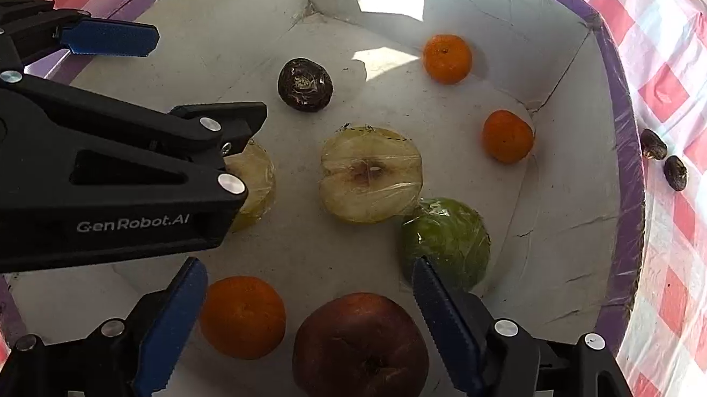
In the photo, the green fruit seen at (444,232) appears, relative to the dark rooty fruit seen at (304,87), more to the right.
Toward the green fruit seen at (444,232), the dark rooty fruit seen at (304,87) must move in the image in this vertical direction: down.
